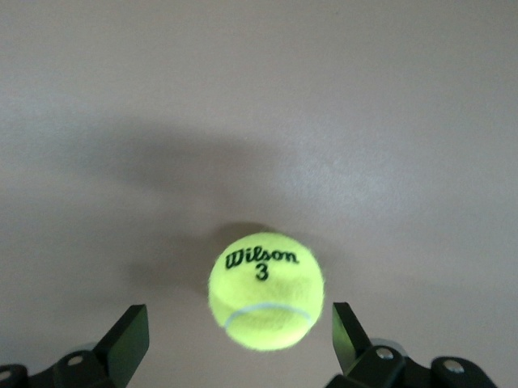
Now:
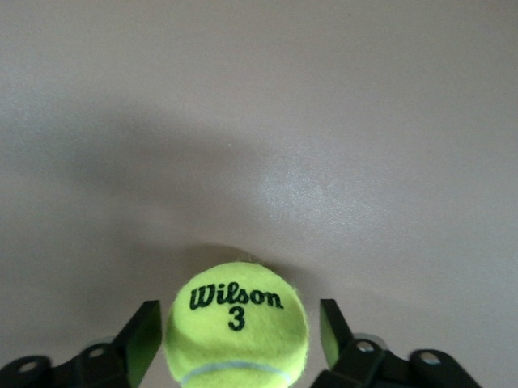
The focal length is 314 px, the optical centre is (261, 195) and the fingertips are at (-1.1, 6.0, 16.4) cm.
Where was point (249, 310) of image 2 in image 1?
[271, 265]
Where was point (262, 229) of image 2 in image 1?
[280, 206]
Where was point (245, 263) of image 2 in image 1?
[267, 233]
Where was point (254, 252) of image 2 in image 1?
[275, 225]
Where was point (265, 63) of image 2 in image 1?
[267, 66]
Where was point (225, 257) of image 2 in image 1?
[252, 230]
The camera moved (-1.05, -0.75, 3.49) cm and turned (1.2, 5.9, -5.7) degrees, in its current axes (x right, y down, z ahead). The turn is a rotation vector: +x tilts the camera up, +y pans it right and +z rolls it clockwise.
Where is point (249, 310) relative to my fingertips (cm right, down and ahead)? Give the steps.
In image 1: (271, 265)
Lens distortion: small
Corrected for the turn = (271, 265) rotated by (-1.2, -5.9, 5.7) degrees = (231, 271)
Disparity in y = 271 - 310 = -39 px
Pixels from centre = 271 - 195 = 76 px
Depth = (focal length * move down - pixels from centre * move ahead) / disparity = (314 * (-0.75) - 76 * 3.49) / (-39) = (-235.5 - 265.24) / (-39) = -500.74 / (-39) = 12.8 cm
Right of the camera = (x - centre x) * depth / focal length = (249 - 261) * 12.8 / 314 = -0.5 cm
Down from the camera = (y - centre y) * depth / focal length = (310 - 195) * 12.8 / 314 = 4.7 cm
Offset = (right, down, depth) - fingertips = (-0.5, 4.7, 12.8) - (-1.1, 6.0, 16.4) = (0.6, -1.3, -3.6) cm
Between the fingers? maybe
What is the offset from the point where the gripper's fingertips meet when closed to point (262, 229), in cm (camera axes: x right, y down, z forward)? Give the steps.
In image 1: (280, 206)
Lens distortion: small
Corrected for the turn = (280, 206) rotated by (-1.2, -5.9, 5.7) degrees = (246, 213)
Disparity in x = 246 - 262 = -16 px
Pixels from centre = 246 - 261 = -15 px
Depth = (focal length * move right - pixels from centre * move ahead) / disparity = (314 * (-1.05) - (-15) * 3.49) / (-16) = (-329.7 - (-52.35)) / (-16) = -277.35 / (-16) = 17.3 cm
Right of the camera = (x - centre x) * depth / focal length = (262 - 261) * 17.3 / 314 = 0.1 cm
Down from the camera = (y - centre y) * depth / focal length = (229 - 195) * 17.3 / 314 = 1.9 cm
Offset = (right, down, depth) - fingertips = (0.1, 1.9, 17.3) - (-1.1, 6.0, 16.4) = (1.2, -4.1, 0.9) cm
Between the fingers? no
